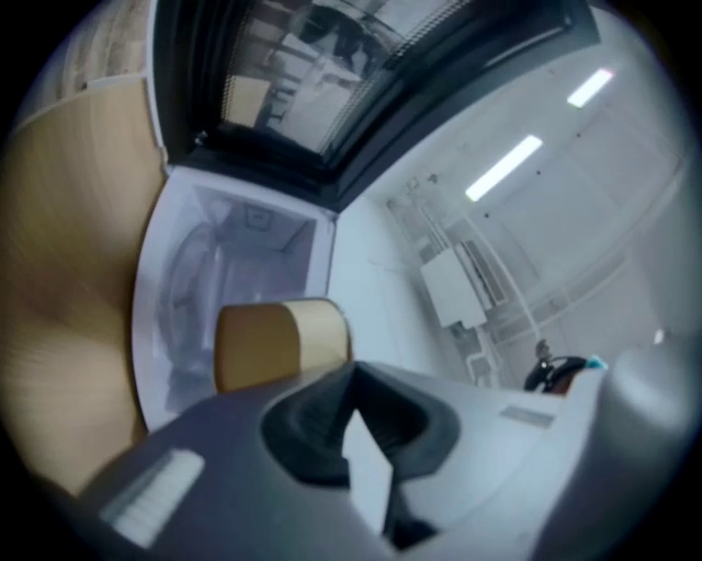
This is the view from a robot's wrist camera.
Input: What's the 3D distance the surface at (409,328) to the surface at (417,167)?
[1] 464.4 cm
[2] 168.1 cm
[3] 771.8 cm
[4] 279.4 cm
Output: [4]
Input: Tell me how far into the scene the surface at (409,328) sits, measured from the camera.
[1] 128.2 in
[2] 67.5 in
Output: [2]
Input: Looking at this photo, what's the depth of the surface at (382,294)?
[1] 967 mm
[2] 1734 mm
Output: [2]
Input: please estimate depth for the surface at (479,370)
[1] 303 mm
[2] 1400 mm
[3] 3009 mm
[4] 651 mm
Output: [2]
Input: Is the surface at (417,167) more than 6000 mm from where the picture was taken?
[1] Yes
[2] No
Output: [2]
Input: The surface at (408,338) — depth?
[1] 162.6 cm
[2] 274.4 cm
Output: [1]
